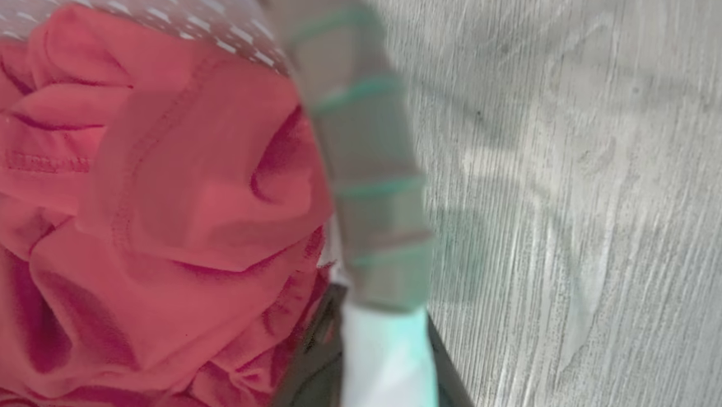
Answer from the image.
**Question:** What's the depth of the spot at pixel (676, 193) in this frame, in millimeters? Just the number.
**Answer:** 186

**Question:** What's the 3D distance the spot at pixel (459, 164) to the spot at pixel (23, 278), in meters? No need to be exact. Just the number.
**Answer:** 0.20

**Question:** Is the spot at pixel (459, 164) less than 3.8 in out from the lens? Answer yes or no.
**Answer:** no

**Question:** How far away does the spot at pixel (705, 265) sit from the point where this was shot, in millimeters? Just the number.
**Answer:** 187

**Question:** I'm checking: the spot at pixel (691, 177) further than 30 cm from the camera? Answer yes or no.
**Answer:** no

